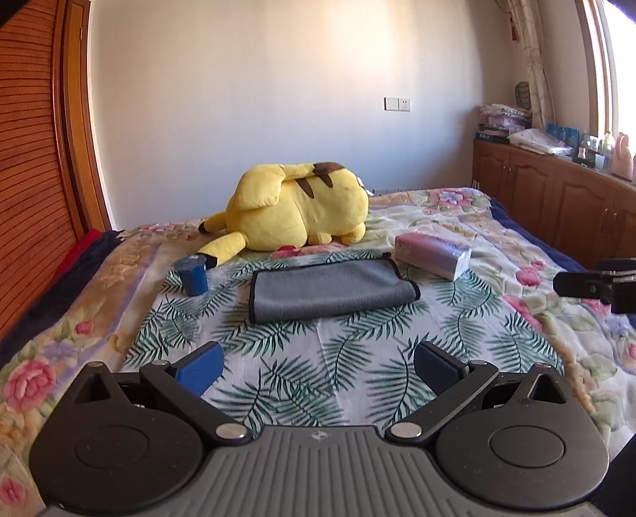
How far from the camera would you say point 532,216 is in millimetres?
1292

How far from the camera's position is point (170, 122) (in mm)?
1394

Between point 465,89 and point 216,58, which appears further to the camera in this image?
point 465,89

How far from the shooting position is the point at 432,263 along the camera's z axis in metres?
0.577

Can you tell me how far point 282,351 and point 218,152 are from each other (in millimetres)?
1501

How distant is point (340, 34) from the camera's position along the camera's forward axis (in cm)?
128.9

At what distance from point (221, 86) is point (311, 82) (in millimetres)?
512

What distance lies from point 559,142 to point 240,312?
178.5 centimetres

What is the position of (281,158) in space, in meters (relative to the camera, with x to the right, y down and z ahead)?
(-0.229, -0.683, 1.620)

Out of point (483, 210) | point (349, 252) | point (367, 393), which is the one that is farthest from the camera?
point (483, 210)

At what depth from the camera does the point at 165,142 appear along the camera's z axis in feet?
4.750

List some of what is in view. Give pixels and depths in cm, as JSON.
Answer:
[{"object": "bed", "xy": [457, 318], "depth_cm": 45.3}, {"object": "palm-print cloth", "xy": [302, 358], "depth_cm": 39.8}]

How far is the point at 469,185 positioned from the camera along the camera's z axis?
1827 millimetres

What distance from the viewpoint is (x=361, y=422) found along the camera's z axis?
0.301m

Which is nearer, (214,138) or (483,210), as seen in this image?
(483,210)

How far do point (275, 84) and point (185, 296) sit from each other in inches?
55.23

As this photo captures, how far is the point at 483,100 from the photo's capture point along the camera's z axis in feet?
5.037

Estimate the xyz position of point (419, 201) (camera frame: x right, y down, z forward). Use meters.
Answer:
(0.364, -0.276, 1.034)
